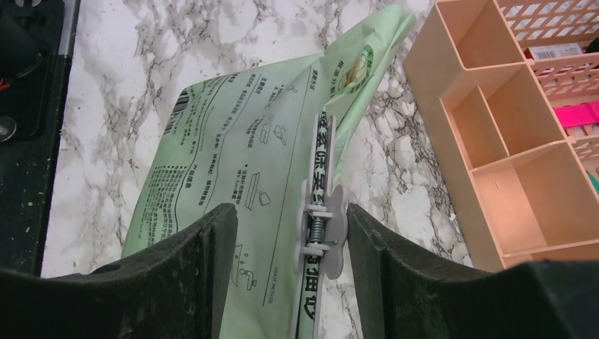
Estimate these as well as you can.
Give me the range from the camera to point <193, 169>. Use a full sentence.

From the lens, point <193, 169> is about 8.4 in away.

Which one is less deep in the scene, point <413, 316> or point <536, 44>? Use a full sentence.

Of point <413, 316> and point <536, 44>, the lower depth value goes to point <413, 316>.

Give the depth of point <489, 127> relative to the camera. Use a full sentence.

Point <489, 127> appears at a camera distance of 11.4 in.

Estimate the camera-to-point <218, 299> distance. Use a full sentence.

Point <218, 299> sits 4.6 in from the camera.

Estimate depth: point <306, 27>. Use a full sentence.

Measured from the camera, point <306, 27> is 15.4 in away.

